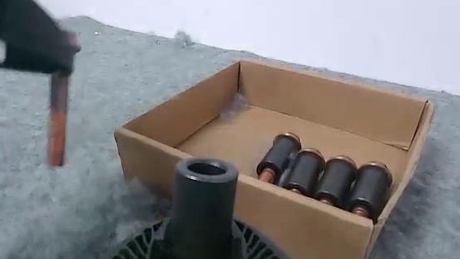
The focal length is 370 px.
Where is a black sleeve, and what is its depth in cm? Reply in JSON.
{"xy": [201, 214], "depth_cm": 9.9}
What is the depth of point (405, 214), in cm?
21.8
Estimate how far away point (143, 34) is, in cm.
56.1
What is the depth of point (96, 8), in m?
0.604
